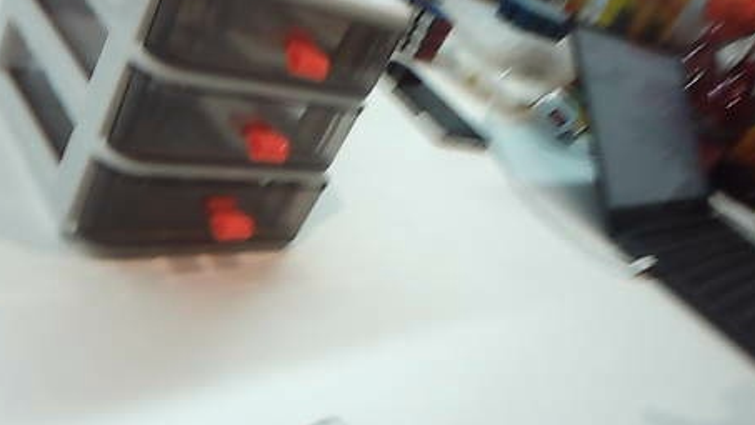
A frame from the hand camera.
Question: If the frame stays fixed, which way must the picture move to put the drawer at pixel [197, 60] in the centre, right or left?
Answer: right

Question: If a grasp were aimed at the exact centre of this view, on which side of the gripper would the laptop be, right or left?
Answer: right

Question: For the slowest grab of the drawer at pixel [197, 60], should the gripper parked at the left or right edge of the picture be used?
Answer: right

